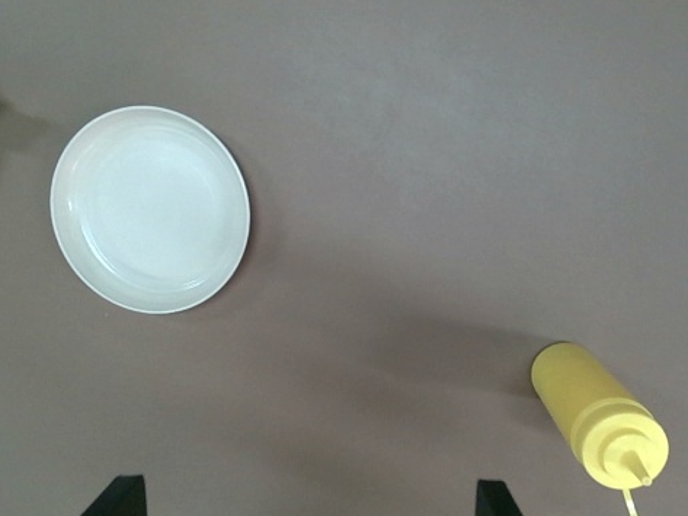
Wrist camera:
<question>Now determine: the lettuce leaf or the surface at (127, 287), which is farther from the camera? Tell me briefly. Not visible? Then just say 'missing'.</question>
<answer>missing</answer>
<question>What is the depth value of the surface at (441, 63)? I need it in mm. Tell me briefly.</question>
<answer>The range from the camera to the surface at (441, 63) is 525 mm.</answer>
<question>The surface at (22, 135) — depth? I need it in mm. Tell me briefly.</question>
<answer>The camera is separated from the surface at (22, 135) by 574 mm.</answer>
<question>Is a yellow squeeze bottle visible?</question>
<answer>yes</answer>
